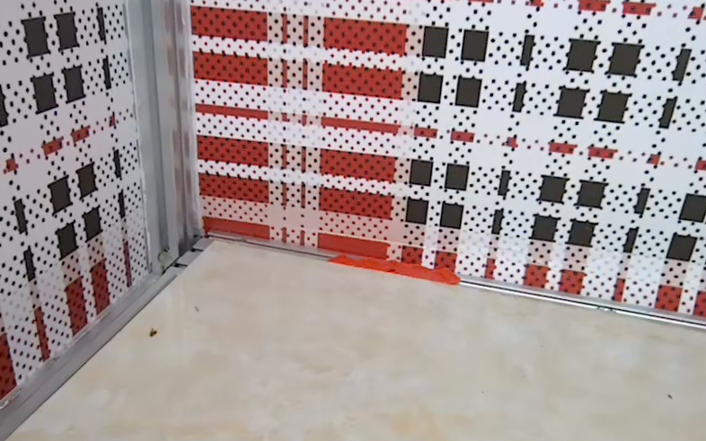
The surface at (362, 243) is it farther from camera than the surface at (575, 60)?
Yes.
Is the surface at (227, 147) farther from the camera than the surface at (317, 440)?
Yes.
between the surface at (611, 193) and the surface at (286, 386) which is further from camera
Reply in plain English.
Comparing how far the surface at (611, 193) and the surface at (286, 386) are from the camera, the farther is the surface at (611, 193).
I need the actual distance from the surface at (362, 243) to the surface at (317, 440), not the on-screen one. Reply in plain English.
The distance from the surface at (362, 243) to the surface at (317, 440) is 253 mm.
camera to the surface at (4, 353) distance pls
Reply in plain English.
The surface at (4, 353) is at a depth of 393 mm.
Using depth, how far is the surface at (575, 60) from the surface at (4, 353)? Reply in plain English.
In the real scene, the surface at (575, 60) and the surface at (4, 353) are separated by 449 mm, point to point.
